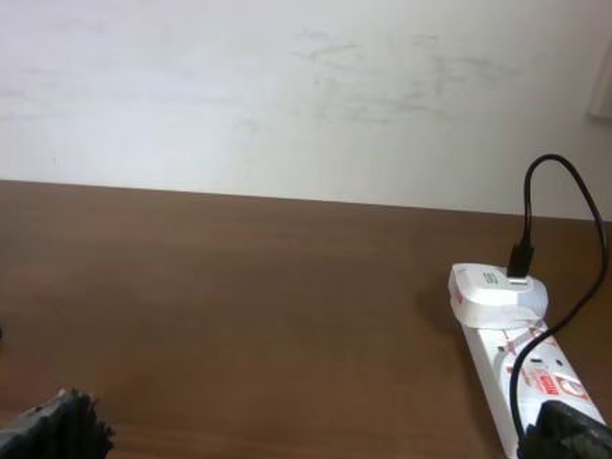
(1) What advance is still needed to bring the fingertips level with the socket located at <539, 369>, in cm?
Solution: 19 centimeters.
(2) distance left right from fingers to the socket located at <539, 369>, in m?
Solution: 0.16 meters to the right.
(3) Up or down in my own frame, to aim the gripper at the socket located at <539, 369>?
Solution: Down.
